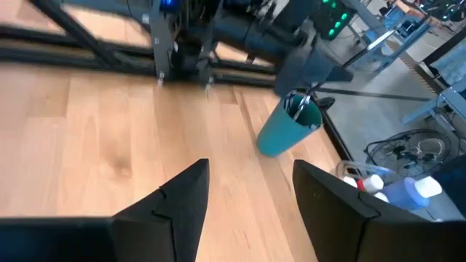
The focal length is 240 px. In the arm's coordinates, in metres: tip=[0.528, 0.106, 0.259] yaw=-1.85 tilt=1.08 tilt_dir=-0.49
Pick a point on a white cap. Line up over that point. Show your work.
White cap: pixel (427, 186)
Going straight down, the gripper lands: below the picture
Offset right in the picture ≈ 0.365 m
Offset up in the picture ≈ 0.107 m
Picture right, in the arm's axes = (cos(yaw), sin(yaw)) = (cos(-1.85), sin(-1.85)) = (-0.276, -0.961)
Picture up, in the arm's axes = (-sin(yaw), cos(yaw)) = (0.961, -0.276)
Move = offset right * picture right + offset up * picture up = 0.365 * (-0.276, -0.961) + 0.107 * (0.961, -0.276) = (0.002, -0.380) m
New position = tip + move = (0.528, 0.106) + (0.002, -0.380) = (0.530, -0.274) m
Distance to move = sqrt(0.002^2 + (-0.380)^2) = 0.380 m
Lined up before moving (within 0.02 m)? 0.380 >= 0.02, so no
